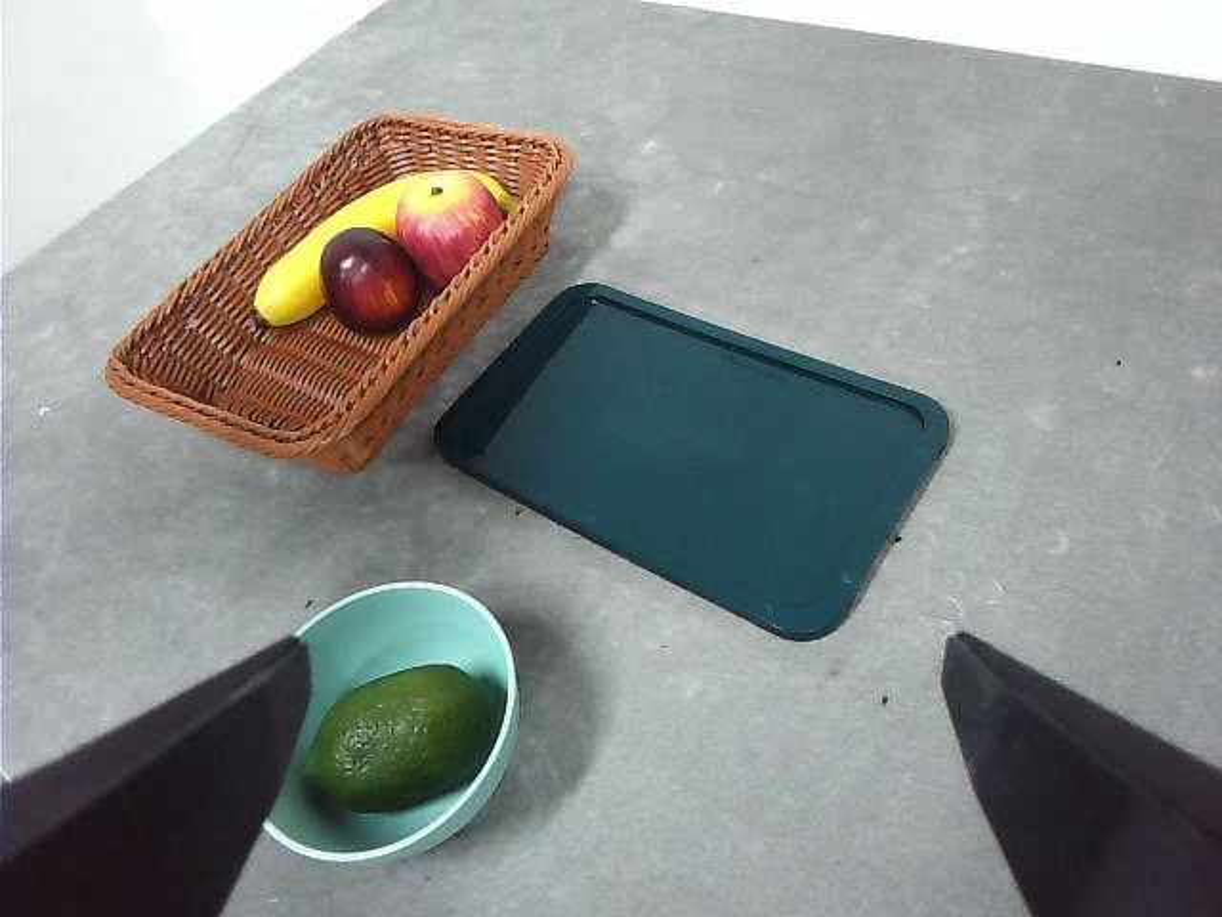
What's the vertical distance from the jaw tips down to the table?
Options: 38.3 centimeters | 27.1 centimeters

27.1 centimeters

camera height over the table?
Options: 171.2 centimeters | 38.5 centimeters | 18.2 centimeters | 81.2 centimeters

38.5 centimeters

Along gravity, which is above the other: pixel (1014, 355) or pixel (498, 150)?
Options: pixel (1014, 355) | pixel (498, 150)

pixel (498, 150)

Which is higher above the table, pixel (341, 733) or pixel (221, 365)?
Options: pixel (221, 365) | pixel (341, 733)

pixel (341, 733)

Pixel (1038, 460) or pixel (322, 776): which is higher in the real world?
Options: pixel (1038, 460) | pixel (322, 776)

pixel (322, 776)

